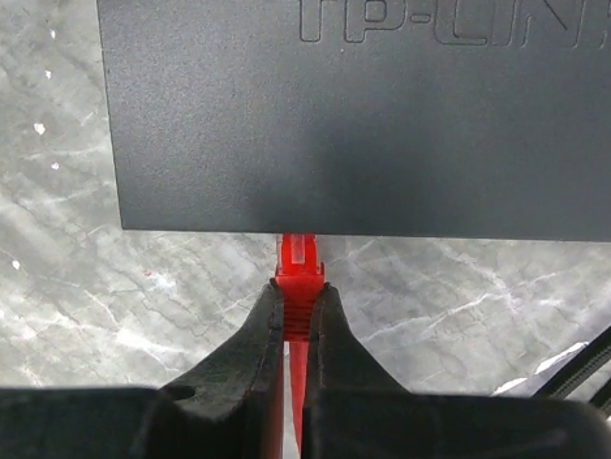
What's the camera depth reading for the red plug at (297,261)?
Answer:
137 mm.
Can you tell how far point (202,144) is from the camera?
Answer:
118 mm.
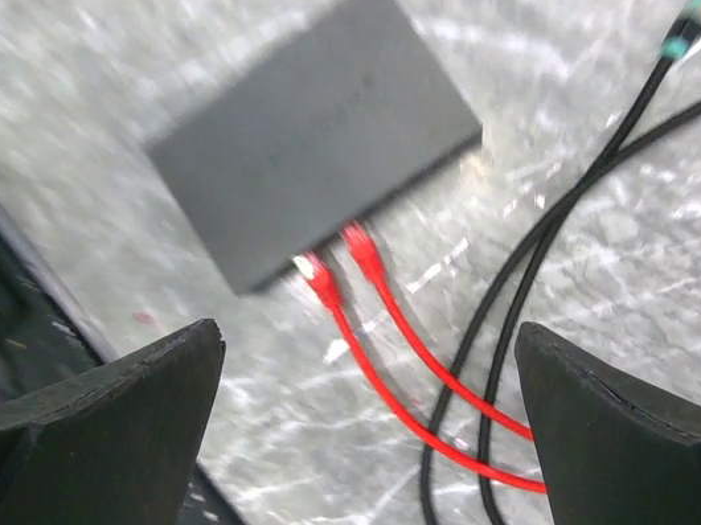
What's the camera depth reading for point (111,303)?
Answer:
333 mm.
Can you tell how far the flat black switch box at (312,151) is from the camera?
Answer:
277 mm.
